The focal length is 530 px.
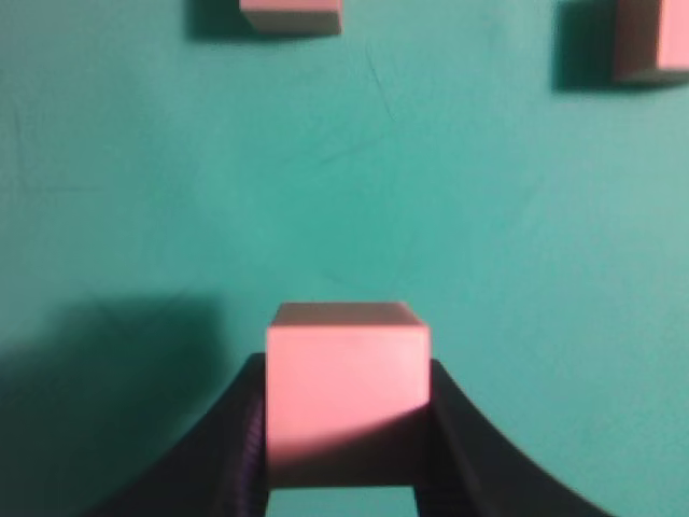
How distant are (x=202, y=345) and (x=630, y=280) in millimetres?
163

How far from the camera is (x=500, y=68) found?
0.189m

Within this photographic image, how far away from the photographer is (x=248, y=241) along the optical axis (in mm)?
196

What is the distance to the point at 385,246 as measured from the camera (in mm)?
197

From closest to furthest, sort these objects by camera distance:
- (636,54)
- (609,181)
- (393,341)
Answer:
(393,341), (636,54), (609,181)

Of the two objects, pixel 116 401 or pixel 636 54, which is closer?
pixel 636 54

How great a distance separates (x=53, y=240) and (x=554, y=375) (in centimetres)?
19.5

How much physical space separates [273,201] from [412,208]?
51 mm

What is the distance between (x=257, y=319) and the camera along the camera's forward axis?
0.657 feet

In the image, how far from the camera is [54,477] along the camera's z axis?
0.688ft

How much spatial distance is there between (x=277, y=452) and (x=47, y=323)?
0.476 feet

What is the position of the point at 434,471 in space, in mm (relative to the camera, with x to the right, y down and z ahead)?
(15, 41, 94)

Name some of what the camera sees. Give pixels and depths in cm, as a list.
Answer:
- green table (484, 215): 19.5 cm

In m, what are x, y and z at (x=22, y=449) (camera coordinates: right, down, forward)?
(-0.127, 0.083, 0.208)

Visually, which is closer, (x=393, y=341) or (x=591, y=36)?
(x=393, y=341)

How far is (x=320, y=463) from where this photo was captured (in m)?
0.098

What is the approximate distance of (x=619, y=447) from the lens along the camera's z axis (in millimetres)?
208

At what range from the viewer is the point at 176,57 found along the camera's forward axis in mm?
189
